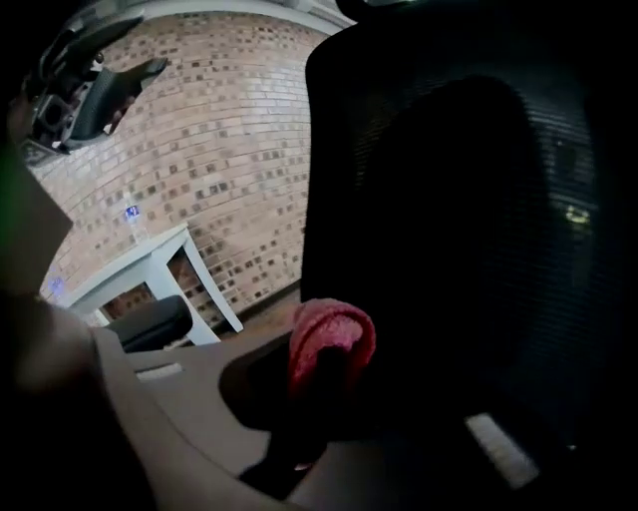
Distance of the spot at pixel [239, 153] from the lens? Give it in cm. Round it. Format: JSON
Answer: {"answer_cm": 71}
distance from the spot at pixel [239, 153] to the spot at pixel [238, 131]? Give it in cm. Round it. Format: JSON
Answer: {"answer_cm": 14}
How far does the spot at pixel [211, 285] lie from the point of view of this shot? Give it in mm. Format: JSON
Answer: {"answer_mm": 746}
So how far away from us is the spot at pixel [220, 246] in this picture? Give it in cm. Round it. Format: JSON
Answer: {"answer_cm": 78}
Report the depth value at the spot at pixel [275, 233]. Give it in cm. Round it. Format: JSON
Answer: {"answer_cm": 97}
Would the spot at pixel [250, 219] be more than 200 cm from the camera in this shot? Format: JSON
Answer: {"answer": false}
